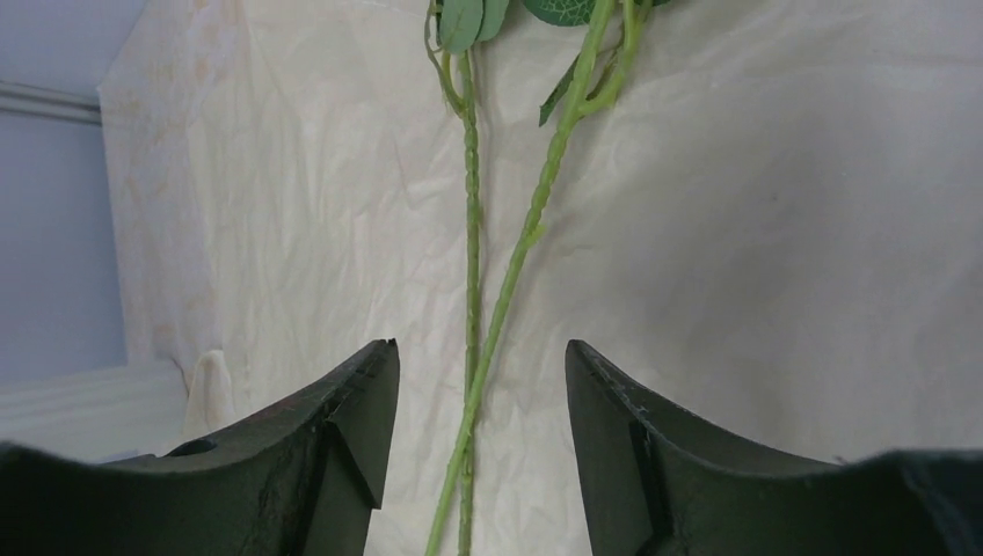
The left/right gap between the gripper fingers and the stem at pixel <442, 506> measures 20 mm to the left.
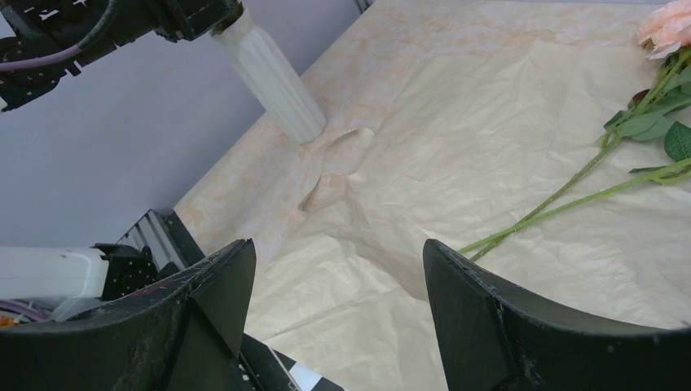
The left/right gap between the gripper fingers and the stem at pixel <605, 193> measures 279 mm to the right.
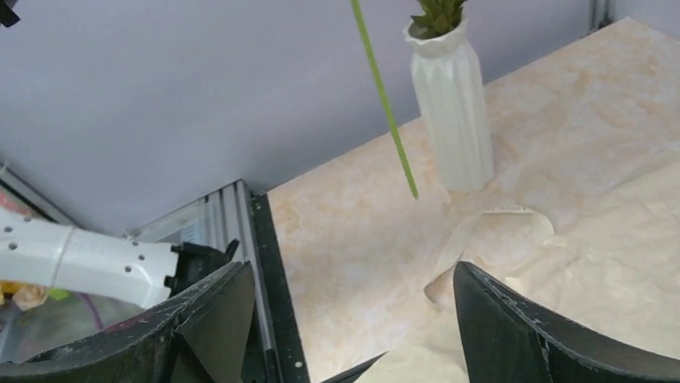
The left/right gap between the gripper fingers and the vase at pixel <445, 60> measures 95 mm to the right.
